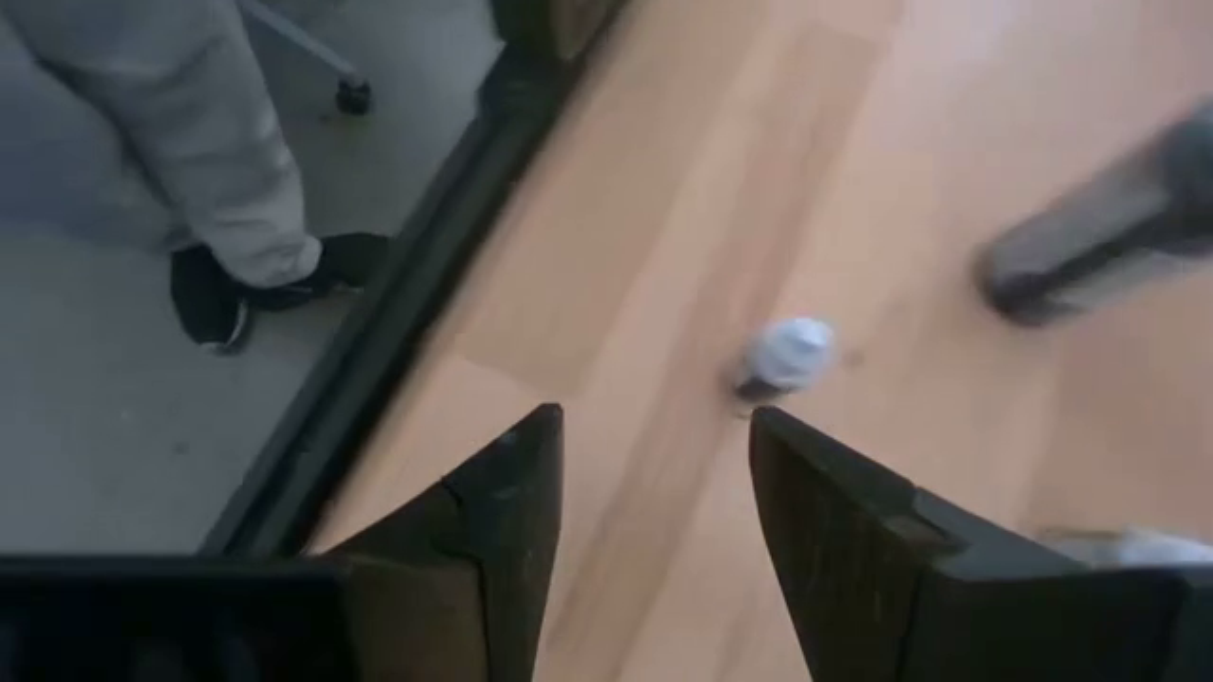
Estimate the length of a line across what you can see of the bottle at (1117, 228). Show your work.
Physical size ~ 3.1 cm
Edge pixels: (1088, 184), (1149, 277)
Apparent size = sqrt((1149 - 1088)**2 + (277 - 184)**2) = 111 px
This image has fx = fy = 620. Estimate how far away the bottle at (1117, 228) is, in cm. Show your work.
Distance from the camera = focal length * physical size / apparent size = 620 * 3.1 / 111 = 17.3 cm
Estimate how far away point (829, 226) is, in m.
0.21
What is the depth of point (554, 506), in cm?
9.2
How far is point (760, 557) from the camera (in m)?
0.18
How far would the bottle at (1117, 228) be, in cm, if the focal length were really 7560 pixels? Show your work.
Distance from the camera = focal length * physical size / apparent size = 7560 * 3.1 / 111 = 211.1 cm
